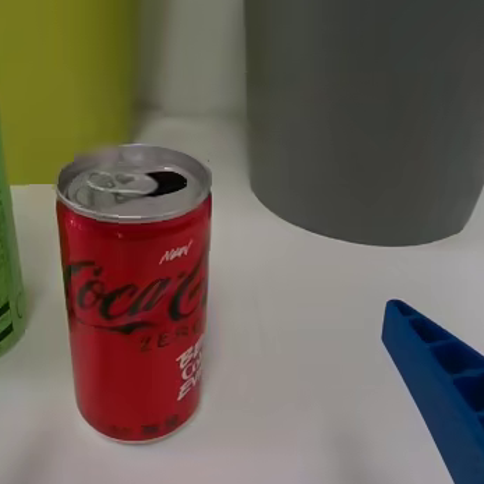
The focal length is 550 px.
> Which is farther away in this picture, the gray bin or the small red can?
The gray bin
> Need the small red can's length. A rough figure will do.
~113 mm
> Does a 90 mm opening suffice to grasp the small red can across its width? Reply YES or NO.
YES
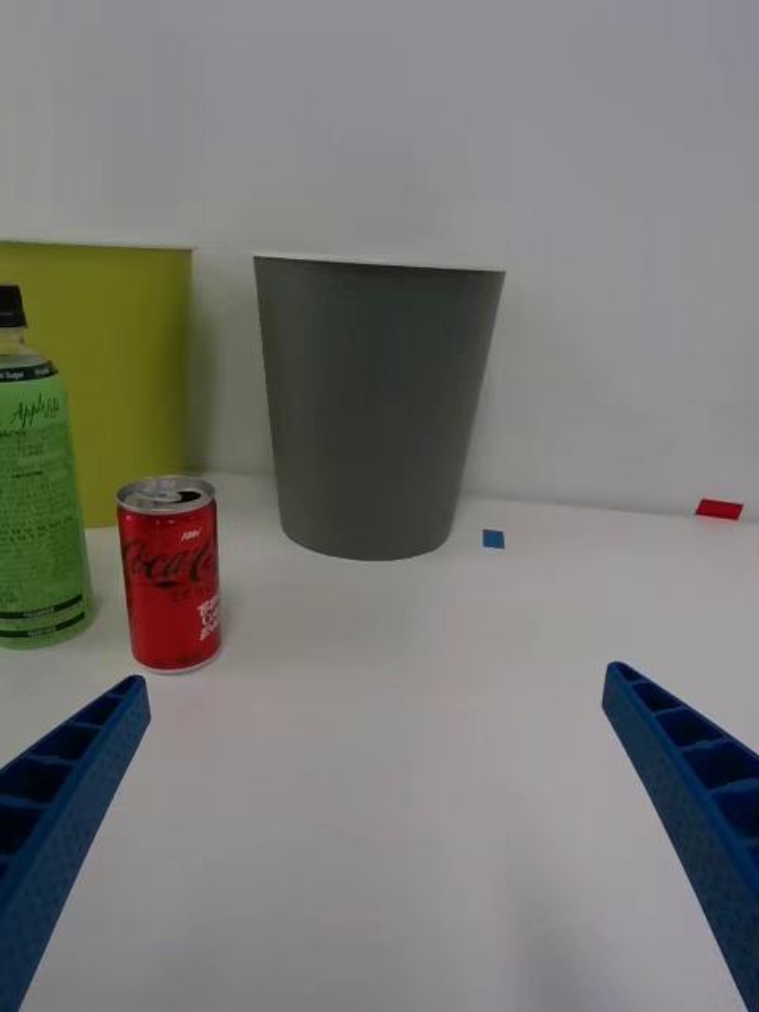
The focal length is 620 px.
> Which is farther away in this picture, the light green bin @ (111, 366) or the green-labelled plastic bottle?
The light green bin
